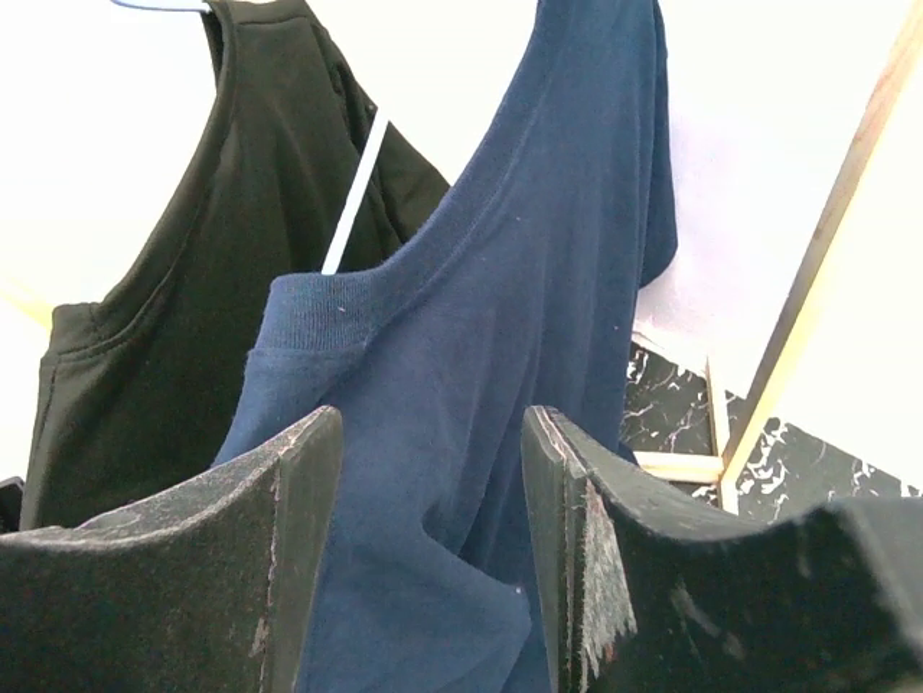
**Fingertips to the navy t-shirt at pixel (x=491, y=332): how far?**
0.115 m.

